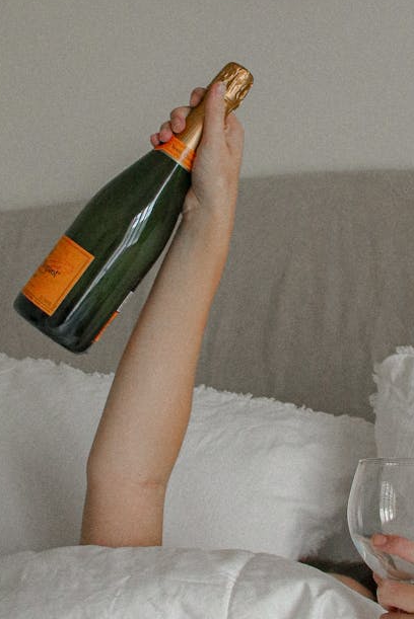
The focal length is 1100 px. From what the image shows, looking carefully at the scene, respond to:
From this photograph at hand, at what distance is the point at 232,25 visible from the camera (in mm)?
1916

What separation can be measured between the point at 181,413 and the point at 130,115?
95 centimetres

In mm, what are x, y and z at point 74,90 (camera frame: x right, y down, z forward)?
(-246, -408, 2084)

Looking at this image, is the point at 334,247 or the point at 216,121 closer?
the point at 216,121

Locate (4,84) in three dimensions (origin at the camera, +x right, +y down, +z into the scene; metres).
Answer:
(-0.39, -0.43, 2.16)

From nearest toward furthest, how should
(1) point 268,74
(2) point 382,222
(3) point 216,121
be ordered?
1. (3) point 216,121
2. (2) point 382,222
3. (1) point 268,74

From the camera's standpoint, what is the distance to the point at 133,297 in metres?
1.74

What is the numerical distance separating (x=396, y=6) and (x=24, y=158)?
76cm

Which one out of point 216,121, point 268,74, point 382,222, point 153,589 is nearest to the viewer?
point 153,589

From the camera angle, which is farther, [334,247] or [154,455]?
[334,247]

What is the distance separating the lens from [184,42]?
1.97m

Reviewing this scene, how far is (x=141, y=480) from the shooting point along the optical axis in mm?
1185

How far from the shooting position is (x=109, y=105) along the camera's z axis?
2.05 metres

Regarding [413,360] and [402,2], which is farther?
[402,2]

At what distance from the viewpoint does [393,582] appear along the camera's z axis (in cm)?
84

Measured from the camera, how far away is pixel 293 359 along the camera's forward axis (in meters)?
1.57

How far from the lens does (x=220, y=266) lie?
47.8 inches

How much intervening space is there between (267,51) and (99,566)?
116cm

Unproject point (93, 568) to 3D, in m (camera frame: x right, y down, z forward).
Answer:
(-0.10, 0.23, 0.97)

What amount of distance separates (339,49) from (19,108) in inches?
25.8

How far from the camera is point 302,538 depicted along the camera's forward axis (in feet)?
4.21

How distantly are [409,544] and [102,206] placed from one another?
0.59 m

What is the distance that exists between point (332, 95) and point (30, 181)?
0.62 metres
